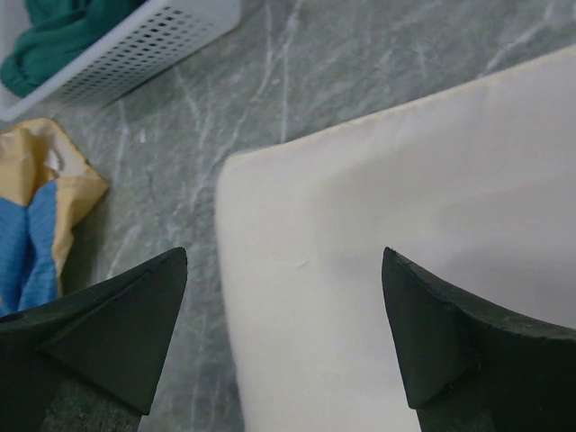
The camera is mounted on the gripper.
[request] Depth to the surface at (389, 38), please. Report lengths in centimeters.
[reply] 27.9 cm.
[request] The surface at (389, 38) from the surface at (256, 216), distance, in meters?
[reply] 0.180 m.
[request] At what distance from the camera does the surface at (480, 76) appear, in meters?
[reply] 0.244 m.
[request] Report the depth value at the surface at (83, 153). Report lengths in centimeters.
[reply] 51.0 cm.
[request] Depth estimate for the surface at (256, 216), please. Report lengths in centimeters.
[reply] 23.1 cm.
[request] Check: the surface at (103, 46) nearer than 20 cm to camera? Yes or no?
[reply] No.
